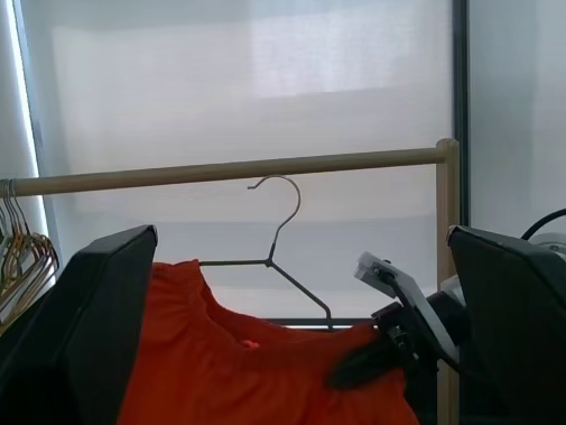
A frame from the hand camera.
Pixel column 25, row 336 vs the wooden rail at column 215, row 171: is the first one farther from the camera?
No.
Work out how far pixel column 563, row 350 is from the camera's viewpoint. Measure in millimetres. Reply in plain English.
Pixel column 563, row 350 sits 71 mm from the camera.
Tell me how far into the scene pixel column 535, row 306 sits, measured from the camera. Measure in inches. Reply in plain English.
The distance from the camera to pixel column 535, row 306 is 3.0 in.
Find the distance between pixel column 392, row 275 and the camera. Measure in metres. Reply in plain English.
Seen from the camera, pixel column 392, row 275 lies at a depth of 0.351 m.
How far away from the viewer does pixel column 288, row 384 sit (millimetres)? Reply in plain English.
The camera is separated from pixel column 288, row 384 by 350 mm.
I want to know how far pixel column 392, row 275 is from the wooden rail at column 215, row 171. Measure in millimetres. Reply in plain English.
Between pixel column 392, row 275 and the wooden rail at column 215, row 171, the distance is 387 mm.
